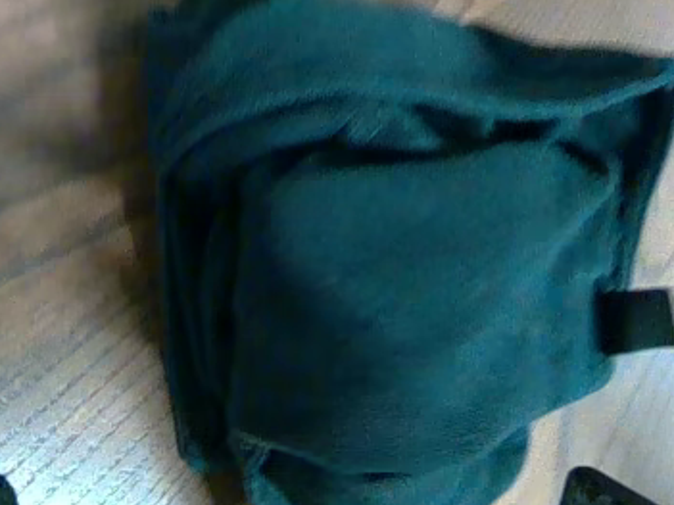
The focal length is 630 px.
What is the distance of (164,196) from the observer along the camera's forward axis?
14.2 centimetres

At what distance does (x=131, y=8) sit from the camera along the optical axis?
0.17 metres

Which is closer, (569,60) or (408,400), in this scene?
(408,400)

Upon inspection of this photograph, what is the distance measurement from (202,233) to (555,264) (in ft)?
0.32

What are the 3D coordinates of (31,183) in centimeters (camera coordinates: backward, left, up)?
(-14.1, 7.2, 1.6)

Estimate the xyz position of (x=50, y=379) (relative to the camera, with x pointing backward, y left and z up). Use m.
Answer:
(-0.138, 0.067, -0.029)

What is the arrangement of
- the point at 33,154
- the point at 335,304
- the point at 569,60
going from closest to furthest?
the point at 335,304 < the point at 33,154 < the point at 569,60

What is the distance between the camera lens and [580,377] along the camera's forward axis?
19.7 centimetres

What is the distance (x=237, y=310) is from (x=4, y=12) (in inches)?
3.56

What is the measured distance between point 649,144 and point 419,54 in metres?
0.09

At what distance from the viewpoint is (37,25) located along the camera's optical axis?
5.81 inches

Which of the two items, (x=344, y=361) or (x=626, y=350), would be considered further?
(x=626, y=350)

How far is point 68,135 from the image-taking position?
0.15 metres

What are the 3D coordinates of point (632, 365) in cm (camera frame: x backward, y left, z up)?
(-38.5, -17.4, -6.8)

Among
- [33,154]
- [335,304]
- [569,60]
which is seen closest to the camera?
[335,304]

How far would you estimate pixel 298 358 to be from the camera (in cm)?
12.2

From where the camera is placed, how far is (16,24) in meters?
0.14

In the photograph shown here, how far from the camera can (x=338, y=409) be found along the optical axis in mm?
120

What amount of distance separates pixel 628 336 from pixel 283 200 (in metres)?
0.14

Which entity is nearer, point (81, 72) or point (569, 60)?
point (81, 72)

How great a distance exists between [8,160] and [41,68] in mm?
25

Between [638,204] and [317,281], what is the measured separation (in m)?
0.13

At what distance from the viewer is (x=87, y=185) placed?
151mm
